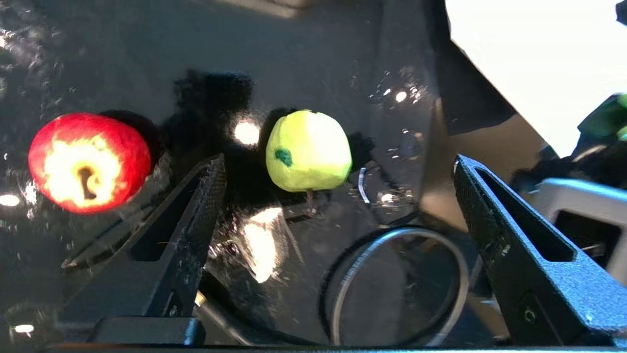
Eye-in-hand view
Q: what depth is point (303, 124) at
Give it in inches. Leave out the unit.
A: 4.8
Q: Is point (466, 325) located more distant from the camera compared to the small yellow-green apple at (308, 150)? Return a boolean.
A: true
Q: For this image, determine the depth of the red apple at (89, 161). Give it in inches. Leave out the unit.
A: 4.0
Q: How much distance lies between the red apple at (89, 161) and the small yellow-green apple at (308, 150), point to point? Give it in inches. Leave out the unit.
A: 2.8
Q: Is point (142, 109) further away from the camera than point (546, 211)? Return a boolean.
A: false
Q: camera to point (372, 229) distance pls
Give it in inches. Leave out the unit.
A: 6.8
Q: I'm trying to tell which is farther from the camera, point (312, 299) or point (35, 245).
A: point (312, 299)
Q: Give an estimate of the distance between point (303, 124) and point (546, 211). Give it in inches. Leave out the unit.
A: 6.4
